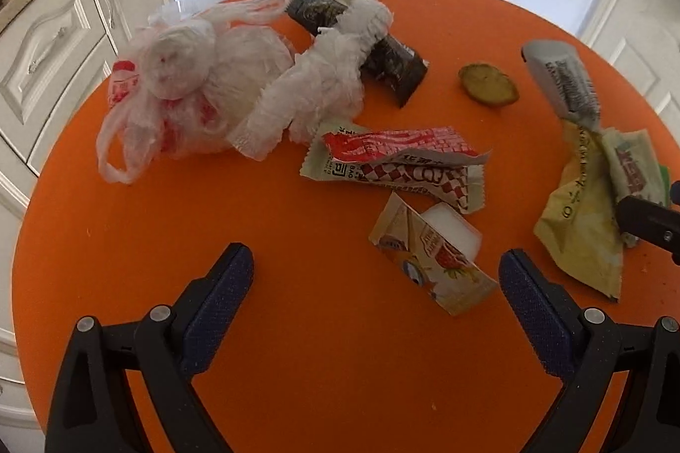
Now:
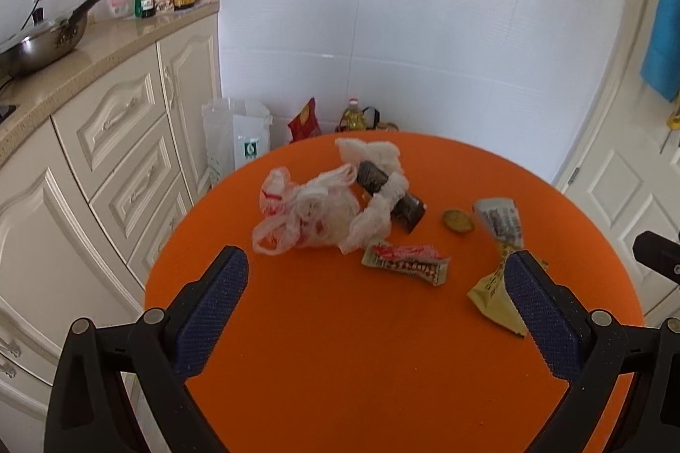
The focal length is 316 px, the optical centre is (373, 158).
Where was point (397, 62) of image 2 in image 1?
out of view
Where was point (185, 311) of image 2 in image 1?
on the gripper
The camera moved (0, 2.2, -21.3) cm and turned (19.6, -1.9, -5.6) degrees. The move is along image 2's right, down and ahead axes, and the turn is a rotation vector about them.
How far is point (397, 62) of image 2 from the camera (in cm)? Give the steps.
Same point in image 1: out of view, so can't triangulate
Depth ≈ 122.2 cm
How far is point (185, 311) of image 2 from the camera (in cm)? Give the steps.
Same point in image 1: it moves with the camera, so can't triangulate
Depth ≈ 6.8 cm
